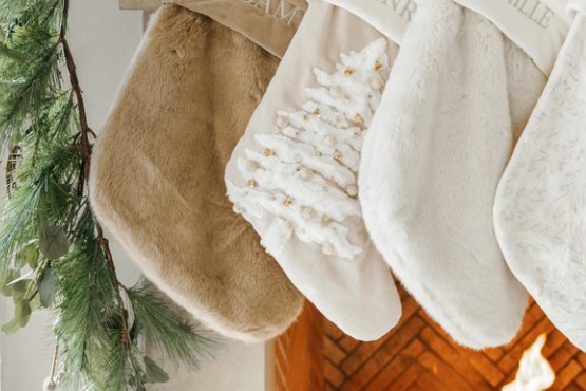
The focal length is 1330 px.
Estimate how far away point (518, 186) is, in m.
1.514
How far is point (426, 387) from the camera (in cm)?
225.7
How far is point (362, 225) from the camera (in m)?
1.541
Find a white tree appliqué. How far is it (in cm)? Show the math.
Pixel: (316, 159)
Edges: (271, 248), (381, 37)
Apparent size = sqrt((381 - 271)^2 + (248 - 37)^2) = 238 px
True size: about 27.4 cm
Distance = focal length * true size / apparent size = 1330 * 27.4 / 238 = 153.1 cm
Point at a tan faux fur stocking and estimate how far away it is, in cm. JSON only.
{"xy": [200, 135], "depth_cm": 159.1}
